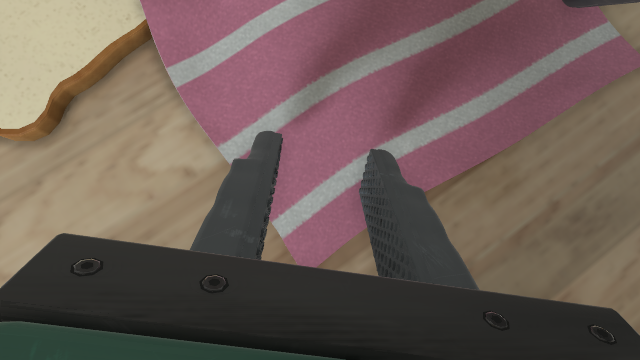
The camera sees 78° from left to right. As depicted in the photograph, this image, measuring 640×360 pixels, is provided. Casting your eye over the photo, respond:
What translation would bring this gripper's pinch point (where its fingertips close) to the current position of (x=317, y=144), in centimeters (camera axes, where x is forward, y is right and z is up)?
(3.5, -0.2, 1.2)

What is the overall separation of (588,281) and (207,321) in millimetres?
243

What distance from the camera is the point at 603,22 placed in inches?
9.82

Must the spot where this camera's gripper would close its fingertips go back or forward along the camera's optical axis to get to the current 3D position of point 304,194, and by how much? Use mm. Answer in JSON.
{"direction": "forward", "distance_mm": 31}

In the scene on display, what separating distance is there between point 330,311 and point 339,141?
16.2 cm

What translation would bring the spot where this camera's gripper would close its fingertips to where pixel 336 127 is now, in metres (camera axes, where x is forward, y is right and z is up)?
(0.038, 0.008, 0.022)

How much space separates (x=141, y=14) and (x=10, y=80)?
0.07 meters

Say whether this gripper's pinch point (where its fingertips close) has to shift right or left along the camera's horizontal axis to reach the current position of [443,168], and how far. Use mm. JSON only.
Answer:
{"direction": "right", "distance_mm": 69}

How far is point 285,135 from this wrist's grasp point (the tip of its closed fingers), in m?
0.04

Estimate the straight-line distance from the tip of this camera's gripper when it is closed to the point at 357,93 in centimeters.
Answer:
6.2

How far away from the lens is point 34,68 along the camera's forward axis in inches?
7.78

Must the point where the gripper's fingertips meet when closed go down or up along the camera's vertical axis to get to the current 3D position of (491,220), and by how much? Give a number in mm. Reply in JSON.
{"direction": "down", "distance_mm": 30}

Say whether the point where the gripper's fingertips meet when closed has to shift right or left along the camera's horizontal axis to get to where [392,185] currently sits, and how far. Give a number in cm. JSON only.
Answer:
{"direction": "right", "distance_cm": 2.6}

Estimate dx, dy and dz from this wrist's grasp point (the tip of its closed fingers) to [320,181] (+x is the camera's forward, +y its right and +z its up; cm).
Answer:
(3.3, -0.1, -0.8)

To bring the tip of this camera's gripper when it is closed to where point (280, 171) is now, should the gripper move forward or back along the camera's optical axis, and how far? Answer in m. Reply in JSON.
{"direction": "forward", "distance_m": 0.031}

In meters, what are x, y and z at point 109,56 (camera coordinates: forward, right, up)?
(0.205, -0.108, 0.064)

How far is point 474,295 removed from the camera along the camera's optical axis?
0.08 meters

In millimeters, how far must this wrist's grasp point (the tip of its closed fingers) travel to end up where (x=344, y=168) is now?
37

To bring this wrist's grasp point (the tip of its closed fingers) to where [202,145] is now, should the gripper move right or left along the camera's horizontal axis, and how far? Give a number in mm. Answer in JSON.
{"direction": "left", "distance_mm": 64}

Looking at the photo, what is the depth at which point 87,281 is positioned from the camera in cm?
6.3
